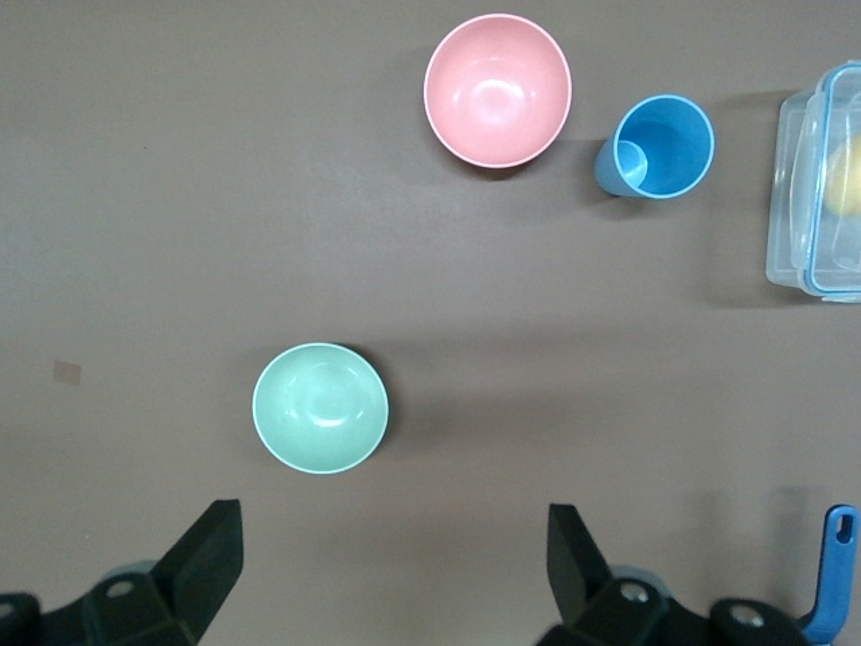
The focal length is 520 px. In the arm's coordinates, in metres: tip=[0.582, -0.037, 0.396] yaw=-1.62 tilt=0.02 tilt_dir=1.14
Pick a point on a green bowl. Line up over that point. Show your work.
Green bowl: at (320, 403)
Going straight down, the gripper lands at: (428, 341)
Gap right in the picture ≈ -0.119 m
Gap up in the picture ≈ -0.066 m
Picture right, in the arm's axes = (cos(yaw), sin(yaw)) = (cos(-1.62), sin(-1.62)) = (-0.049, -0.999)
Picture up, in the arm's axes = (-sin(yaw), cos(yaw)) = (0.999, -0.049)
Move = gap right × picture right + gap up × picture up = -0.119 × (-0.049, -0.999) + (-0.066) × (0.999, -0.049) = (-0.060, 0.122) m
Goal = tip + move = (0.582, -0.037) + (-0.060, 0.122) = (0.522, 0.085) m
Length of the move = √((-0.060)² + 0.122²) = 0.136 m
Lined up to begin with (within 0.02 m)? 0.136 ≥ 0.02, so no
